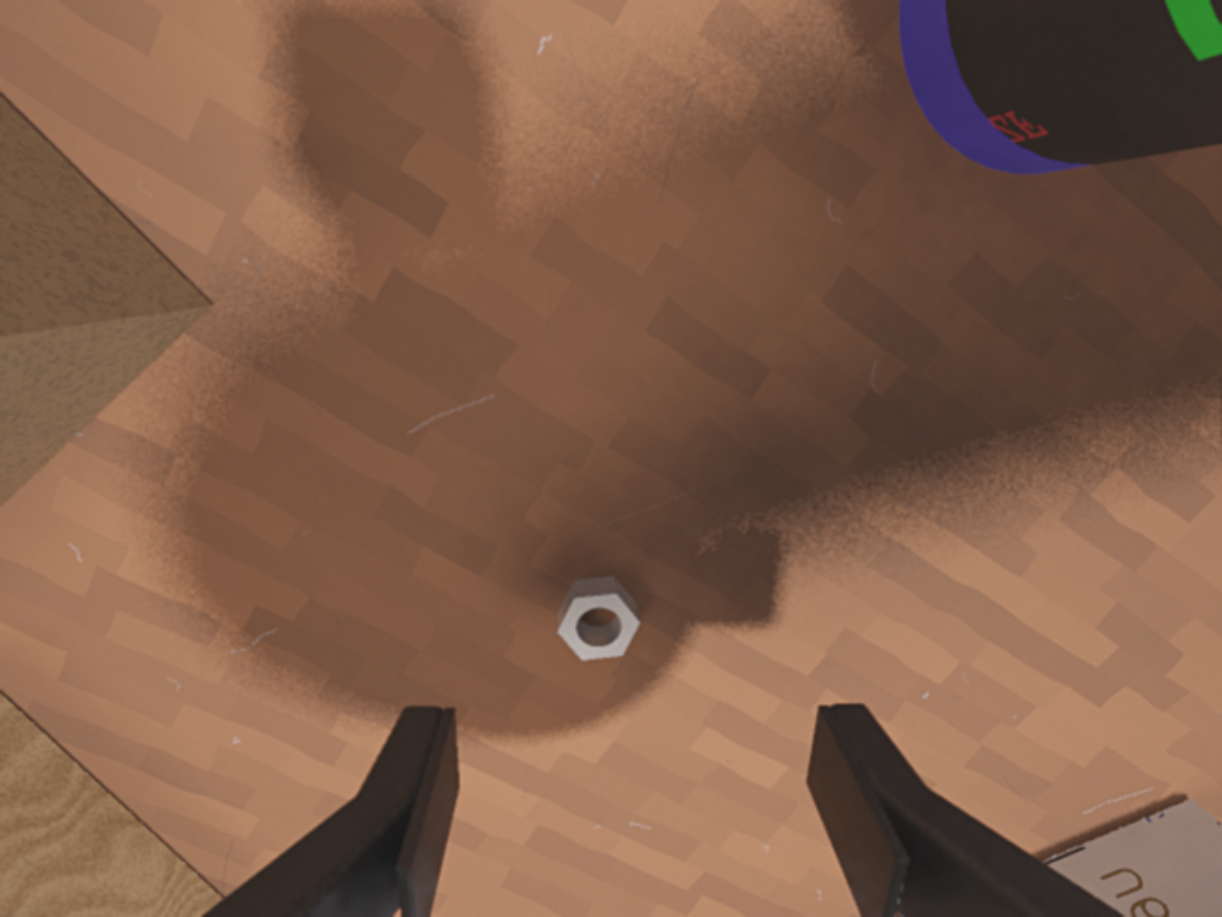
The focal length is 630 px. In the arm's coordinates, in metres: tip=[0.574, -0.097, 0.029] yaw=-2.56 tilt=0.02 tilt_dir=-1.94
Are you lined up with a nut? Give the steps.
Nut: at (605, 634)
Going straight down, the gripper lands at: (618, 606)
Gap right in the image ≈ -0.004 m
Gap up in the image ≈ -0.006 m
Image right, in the arm's axes = (cos(yaw), sin(yaw)) = (cos(-2.56), sin(-2.56)) = (-0.836, -0.549)
Image up, in the arm's axes = (-sin(yaw), cos(yaw)) = (0.549, -0.836)
Move = gap right * image right + gap up * image up = -0.004 * (-0.836, -0.549) + (-0.006) * (0.549, -0.836) = (0.000, 0.007) m
New position = tip + move = (0.574, -0.097) + (0.000, 0.007) = (0.574, -0.090) m
Distance to move = sqrt(0.000^2 + 0.007^2) = 0.007 m
Lined up (within 0.02 m)? 0.007 < 0.02, so yes
